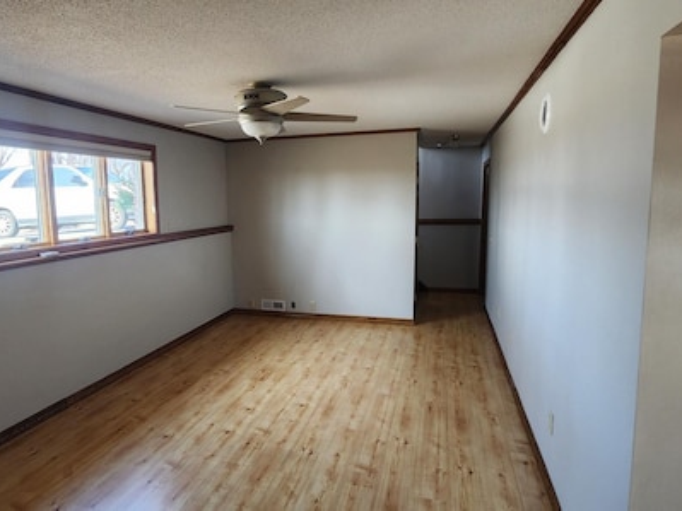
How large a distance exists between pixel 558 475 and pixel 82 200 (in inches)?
143

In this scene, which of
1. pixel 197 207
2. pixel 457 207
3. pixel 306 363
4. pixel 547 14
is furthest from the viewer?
pixel 457 207

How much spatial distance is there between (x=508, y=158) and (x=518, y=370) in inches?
73.6

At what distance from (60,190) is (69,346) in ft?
3.83

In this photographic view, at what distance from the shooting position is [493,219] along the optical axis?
550 cm

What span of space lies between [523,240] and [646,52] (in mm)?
2133

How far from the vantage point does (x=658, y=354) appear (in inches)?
52.5

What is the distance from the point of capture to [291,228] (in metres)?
5.44

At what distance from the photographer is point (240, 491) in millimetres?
2281

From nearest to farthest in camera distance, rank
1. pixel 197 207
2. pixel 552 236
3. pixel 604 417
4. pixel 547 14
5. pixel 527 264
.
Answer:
1. pixel 604 417
2. pixel 547 14
3. pixel 552 236
4. pixel 527 264
5. pixel 197 207

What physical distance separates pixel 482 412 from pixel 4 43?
352 centimetres

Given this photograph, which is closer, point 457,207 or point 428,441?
point 428,441

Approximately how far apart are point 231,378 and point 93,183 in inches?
78.5

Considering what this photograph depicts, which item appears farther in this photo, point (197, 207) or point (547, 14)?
point (197, 207)

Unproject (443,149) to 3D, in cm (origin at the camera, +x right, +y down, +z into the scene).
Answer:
(150, -160, 697)

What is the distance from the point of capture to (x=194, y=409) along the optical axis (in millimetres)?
3137

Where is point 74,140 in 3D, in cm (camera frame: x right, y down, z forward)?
(-198, -85, 313)

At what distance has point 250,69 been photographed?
249 cm

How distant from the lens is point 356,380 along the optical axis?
147 inches

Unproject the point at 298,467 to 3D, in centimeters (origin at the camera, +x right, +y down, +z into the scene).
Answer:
(-25, 119, 251)

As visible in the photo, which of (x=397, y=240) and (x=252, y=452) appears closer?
(x=252, y=452)

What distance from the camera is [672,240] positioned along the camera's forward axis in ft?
4.23

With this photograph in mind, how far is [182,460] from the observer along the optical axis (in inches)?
99.3
